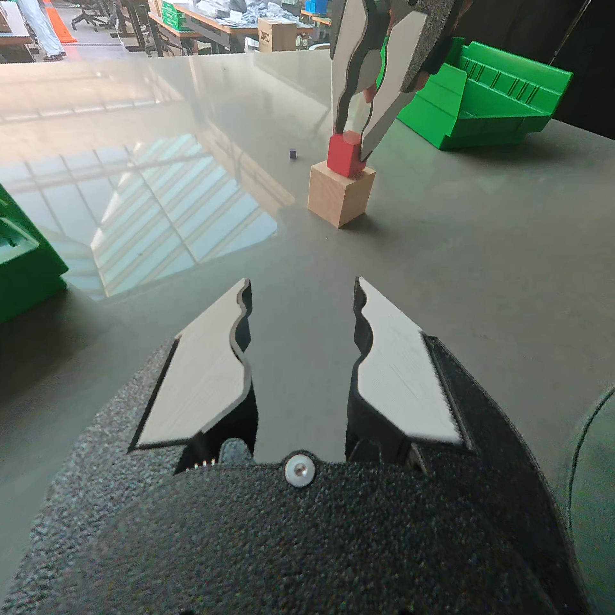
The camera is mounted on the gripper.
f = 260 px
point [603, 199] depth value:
38.4 cm.
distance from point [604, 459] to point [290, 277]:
25.8 cm.
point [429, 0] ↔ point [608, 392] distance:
30.8 cm.
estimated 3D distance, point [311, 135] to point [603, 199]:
45.8 cm.
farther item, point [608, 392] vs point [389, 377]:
Point [608, 392].
